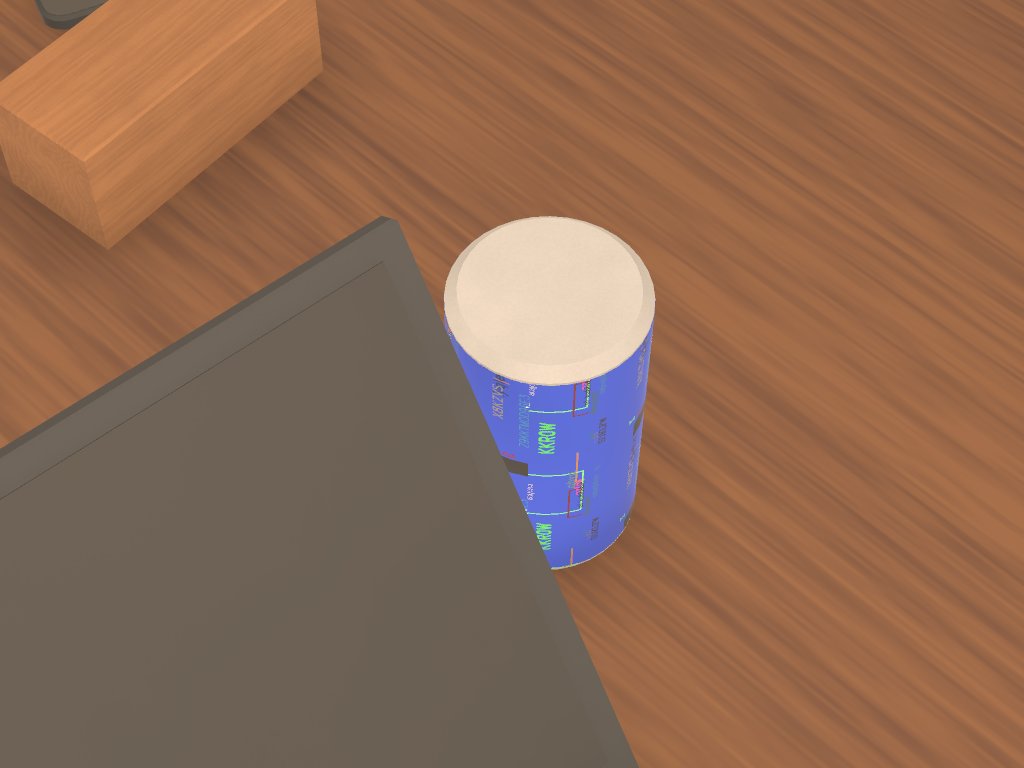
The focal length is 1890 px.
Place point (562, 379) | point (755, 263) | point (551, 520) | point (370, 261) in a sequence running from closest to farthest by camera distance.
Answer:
point (370, 261)
point (562, 379)
point (551, 520)
point (755, 263)

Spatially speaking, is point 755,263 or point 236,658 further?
point 755,263

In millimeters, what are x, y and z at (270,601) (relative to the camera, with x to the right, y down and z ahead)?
(-68, 61, 529)

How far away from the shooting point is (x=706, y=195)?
2.525ft

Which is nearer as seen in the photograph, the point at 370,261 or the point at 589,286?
the point at 370,261

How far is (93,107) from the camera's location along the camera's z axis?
72.3 centimetres

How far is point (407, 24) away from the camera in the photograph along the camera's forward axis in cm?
82.5

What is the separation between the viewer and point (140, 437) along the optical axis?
0.499 meters

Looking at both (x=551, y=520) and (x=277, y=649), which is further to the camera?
(x=551, y=520)

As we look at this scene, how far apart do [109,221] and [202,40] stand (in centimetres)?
8.0

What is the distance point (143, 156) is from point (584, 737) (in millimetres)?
295

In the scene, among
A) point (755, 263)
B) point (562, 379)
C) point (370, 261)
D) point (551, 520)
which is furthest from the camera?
point (755, 263)

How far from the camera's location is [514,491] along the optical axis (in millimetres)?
566

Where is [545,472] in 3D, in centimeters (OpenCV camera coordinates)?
(1.1, 2.9, 61.2)

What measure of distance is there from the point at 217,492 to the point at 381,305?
6.9cm

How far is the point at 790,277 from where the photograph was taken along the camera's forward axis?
745 millimetres

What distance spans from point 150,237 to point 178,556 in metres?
0.272

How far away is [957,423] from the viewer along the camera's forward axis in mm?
706

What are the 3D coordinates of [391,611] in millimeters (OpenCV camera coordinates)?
(-35, 66, 551)

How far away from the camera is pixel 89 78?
73.2 centimetres

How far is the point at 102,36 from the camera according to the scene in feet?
2.445

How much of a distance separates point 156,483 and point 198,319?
0.236 metres

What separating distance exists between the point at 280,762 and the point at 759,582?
0.663 ft
